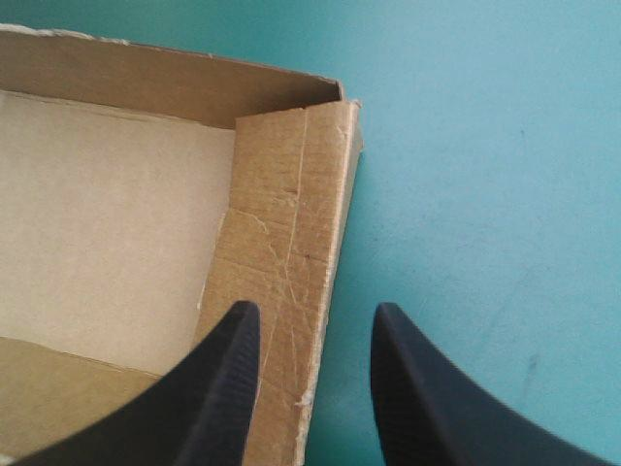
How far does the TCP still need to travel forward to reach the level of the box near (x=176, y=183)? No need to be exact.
About 8 in along the axis.

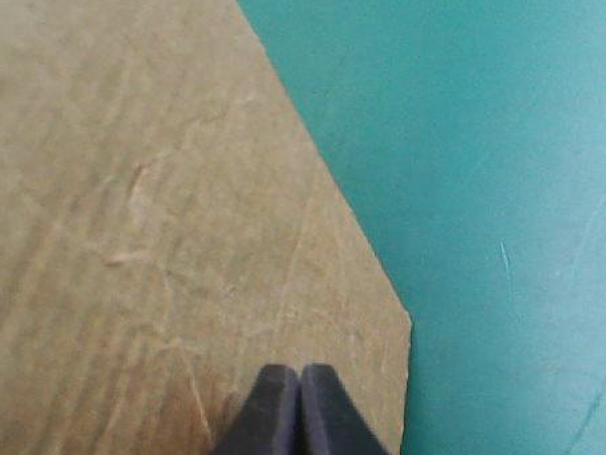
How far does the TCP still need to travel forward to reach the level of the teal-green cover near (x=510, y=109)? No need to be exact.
About 5 in along the axis.

